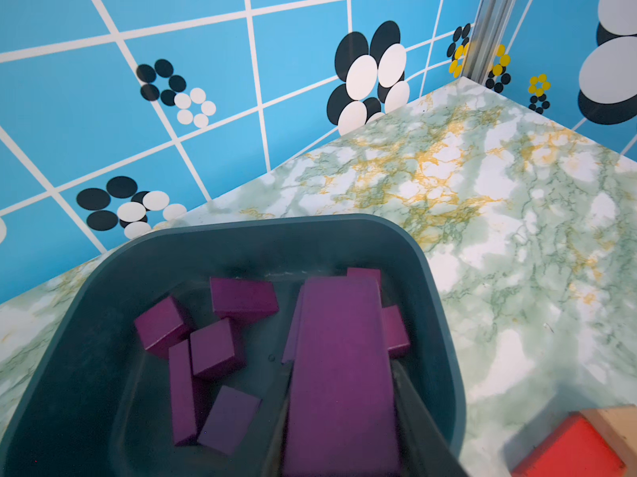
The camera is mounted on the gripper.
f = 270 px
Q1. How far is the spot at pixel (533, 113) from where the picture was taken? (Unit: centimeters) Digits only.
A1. 37.6

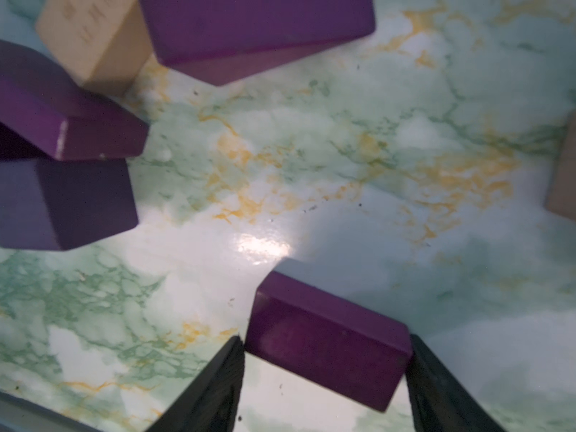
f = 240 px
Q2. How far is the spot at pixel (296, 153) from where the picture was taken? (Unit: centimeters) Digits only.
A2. 9.2

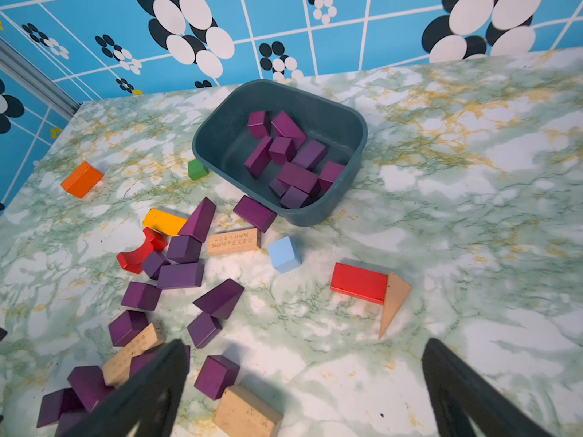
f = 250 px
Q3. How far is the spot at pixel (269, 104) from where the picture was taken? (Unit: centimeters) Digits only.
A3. 40.9

